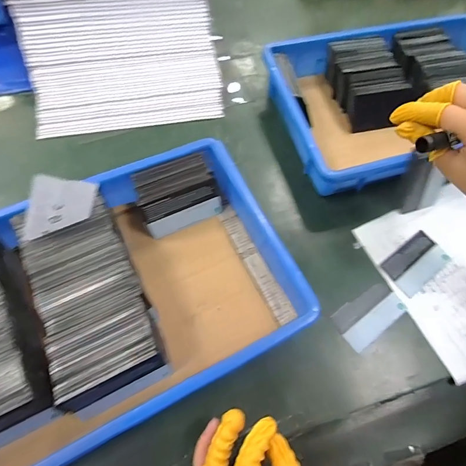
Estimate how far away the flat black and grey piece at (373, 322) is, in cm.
37.9
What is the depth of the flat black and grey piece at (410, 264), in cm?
40.8
